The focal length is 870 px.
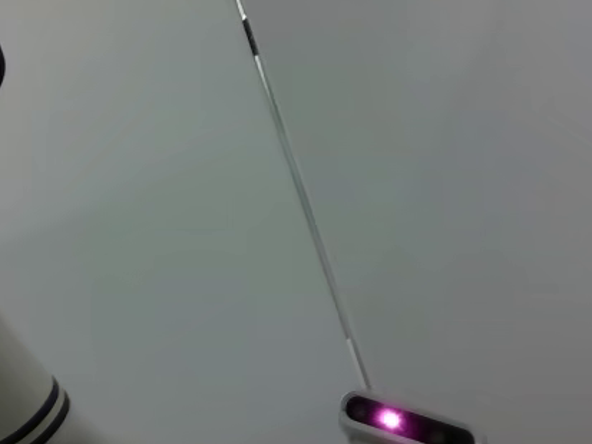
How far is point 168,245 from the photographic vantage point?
0.829m

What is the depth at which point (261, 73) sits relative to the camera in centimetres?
91.5

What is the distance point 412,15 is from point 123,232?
1.306 feet

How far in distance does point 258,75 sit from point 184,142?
0.366 feet

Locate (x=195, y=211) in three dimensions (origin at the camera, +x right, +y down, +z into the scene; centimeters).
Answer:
(-9.8, -1.1, 84.6)

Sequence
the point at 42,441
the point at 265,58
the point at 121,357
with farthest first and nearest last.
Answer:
the point at 265,58, the point at 121,357, the point at 42,441

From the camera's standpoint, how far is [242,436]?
0.775 m

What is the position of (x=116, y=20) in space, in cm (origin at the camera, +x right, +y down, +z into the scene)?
(-18.6, -20.8, 90.8)

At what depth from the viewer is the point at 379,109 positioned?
3.017ft

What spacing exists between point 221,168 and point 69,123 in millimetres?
156

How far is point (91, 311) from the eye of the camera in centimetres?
79.5

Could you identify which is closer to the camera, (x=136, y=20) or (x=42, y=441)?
(x=42, y=441)

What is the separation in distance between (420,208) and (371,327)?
0.137 meters

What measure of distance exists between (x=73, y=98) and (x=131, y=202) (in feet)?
0.413

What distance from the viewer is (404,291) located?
2.785 feet

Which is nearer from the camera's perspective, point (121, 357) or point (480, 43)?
point (121, 357)

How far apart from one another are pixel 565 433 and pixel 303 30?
0.485 metres

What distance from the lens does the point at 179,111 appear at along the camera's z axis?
0.883 metres

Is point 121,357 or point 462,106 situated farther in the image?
point 462,106

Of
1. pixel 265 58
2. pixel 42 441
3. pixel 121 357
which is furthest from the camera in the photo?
pixel 265 58

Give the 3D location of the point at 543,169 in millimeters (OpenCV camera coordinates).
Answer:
(257, -54, 924)

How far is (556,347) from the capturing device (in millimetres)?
852

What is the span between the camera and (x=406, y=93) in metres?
0.931
